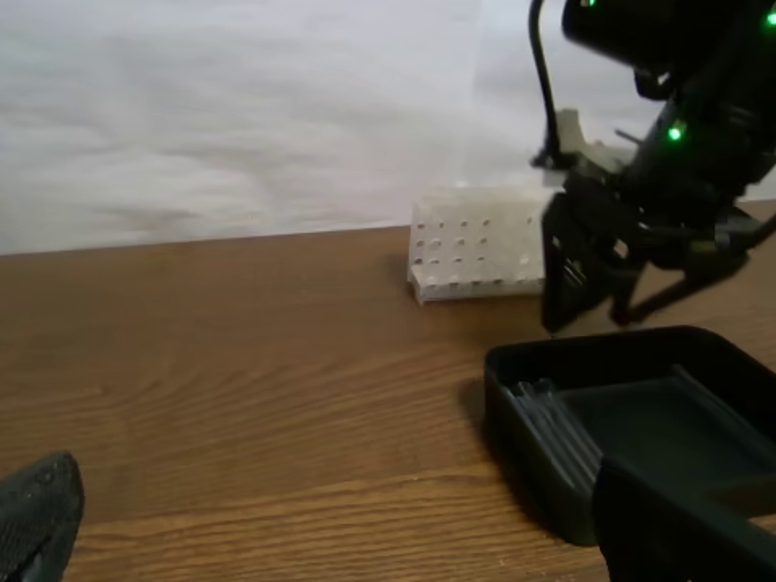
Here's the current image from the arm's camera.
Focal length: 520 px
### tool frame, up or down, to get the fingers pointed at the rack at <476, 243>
Down.

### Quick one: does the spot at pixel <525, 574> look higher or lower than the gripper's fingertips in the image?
Lower.

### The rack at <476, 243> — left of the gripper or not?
No.

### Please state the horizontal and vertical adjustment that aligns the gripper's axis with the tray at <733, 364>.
0.269 m to the right, then 0.129 m down.

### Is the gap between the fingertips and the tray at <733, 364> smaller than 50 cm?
Yes.

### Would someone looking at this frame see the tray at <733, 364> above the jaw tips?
Yes.

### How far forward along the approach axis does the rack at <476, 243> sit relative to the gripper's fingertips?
0.383 m.

